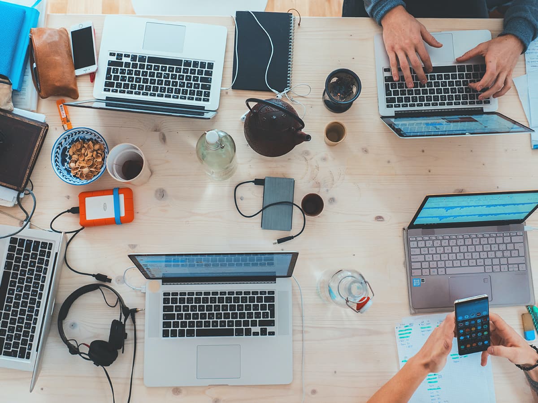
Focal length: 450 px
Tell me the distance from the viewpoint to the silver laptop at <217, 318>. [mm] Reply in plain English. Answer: I'd say 1078 mm.
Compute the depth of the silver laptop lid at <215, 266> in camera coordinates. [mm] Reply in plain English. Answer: Somewhere near 1020 mm.
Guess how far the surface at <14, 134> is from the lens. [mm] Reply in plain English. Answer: Maybe 1104 mm.
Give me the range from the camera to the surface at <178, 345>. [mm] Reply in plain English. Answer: The depth is 1072 mm.
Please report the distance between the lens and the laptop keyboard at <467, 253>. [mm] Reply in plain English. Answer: About 1114 mm from the camera.
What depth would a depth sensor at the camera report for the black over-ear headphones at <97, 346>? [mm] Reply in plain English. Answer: I'd say 1020 mm.
